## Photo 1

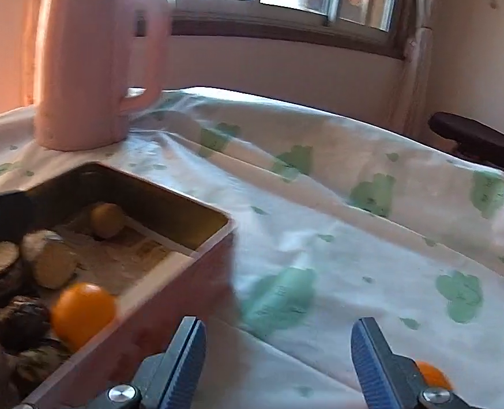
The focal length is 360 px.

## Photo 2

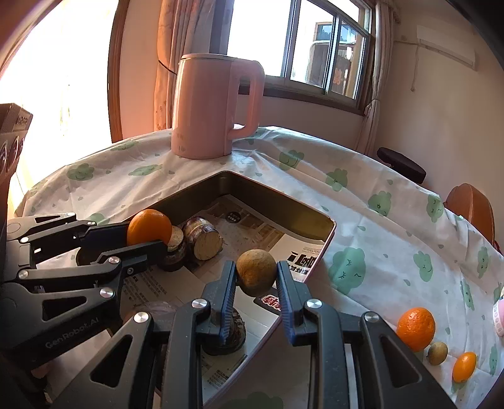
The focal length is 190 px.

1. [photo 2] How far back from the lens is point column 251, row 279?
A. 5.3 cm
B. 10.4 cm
B
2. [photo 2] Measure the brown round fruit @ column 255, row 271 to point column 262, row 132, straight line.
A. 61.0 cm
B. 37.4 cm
B
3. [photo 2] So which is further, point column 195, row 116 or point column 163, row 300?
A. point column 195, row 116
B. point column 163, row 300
A
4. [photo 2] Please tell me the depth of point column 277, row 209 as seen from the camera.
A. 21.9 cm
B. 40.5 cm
A
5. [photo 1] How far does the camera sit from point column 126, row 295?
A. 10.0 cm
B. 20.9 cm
B
